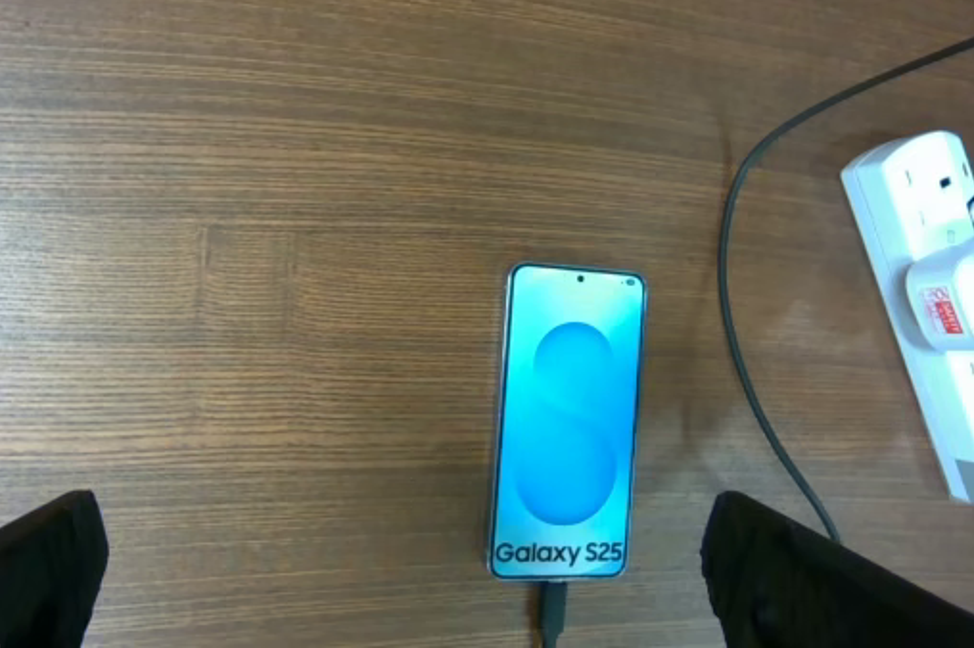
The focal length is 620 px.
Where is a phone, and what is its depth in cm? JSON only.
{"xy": [574, 309], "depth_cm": 29.1}
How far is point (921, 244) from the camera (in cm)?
31.8
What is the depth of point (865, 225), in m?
0.335
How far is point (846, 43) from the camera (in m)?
0.341
